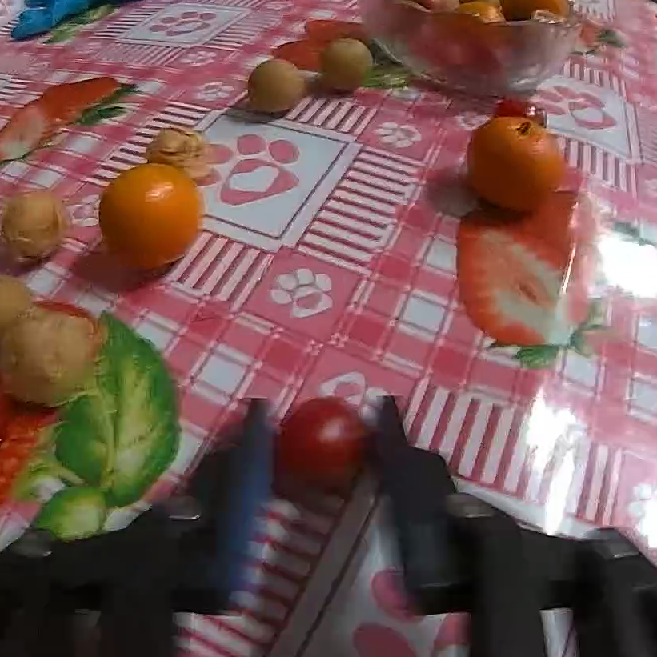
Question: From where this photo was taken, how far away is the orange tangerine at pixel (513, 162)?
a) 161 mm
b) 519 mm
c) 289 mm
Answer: a

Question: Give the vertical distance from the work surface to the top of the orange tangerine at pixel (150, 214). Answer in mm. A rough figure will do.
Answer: 32 mm

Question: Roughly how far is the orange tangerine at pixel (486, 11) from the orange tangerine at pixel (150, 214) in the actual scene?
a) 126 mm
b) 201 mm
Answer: b

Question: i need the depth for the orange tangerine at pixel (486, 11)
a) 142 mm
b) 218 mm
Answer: b

